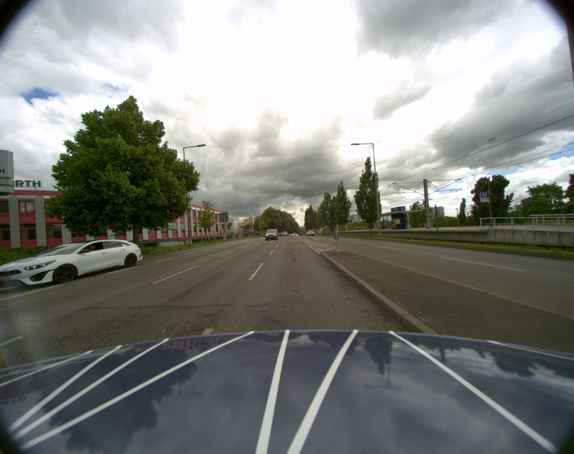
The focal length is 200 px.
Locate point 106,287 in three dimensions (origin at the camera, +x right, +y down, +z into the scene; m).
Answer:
(-5.88, 1.87, 6.52)

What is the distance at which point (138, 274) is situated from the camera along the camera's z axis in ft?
26.9

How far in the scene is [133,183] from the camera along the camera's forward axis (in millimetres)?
14368

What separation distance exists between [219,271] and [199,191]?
12928mm

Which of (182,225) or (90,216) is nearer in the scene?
(90,216)

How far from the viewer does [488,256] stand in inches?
374

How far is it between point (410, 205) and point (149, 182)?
1986 inches

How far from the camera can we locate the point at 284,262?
10.1 m

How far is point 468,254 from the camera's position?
10.3 m

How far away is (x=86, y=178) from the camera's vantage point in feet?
43.7

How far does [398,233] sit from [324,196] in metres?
22.2

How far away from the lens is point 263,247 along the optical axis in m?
18.6

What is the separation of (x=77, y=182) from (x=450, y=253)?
23213 millimetres

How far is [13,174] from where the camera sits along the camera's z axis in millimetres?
15708

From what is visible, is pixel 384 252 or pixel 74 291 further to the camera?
pixel 384 252

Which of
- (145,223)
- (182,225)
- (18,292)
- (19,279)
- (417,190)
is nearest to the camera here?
(19,279)

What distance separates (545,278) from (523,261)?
331 cm

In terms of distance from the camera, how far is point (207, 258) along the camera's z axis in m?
12.6

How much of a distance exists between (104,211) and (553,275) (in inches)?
852

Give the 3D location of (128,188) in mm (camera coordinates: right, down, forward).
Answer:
(-9542, -2441, 12056)

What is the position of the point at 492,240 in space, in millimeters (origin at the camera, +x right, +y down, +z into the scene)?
(16721, 945, 16465)

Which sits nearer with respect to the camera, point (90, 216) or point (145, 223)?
point (90, 216)

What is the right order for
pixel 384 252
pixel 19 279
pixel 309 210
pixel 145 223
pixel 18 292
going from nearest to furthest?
pixel 19 279, pixel 18 292, pixel 384 252, pixel 145 223, pixel 309 210
